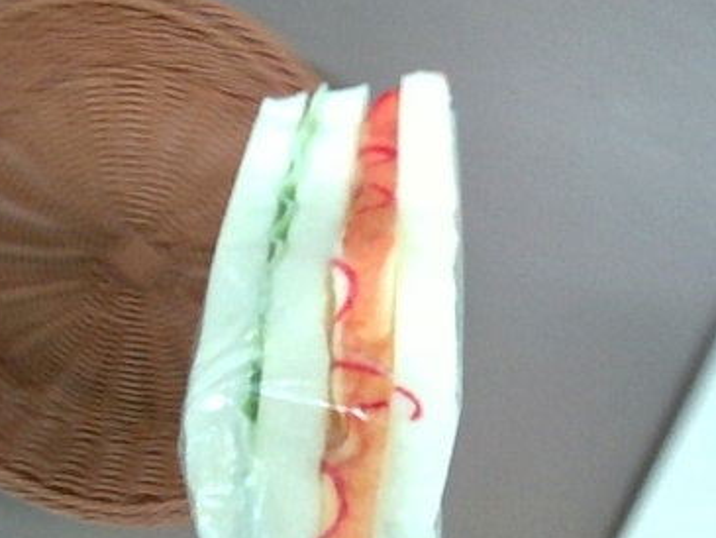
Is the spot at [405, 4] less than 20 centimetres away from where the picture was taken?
No
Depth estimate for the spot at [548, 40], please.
About 0.421 metres from the camera.
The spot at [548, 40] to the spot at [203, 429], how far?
Around 0.340 metres.
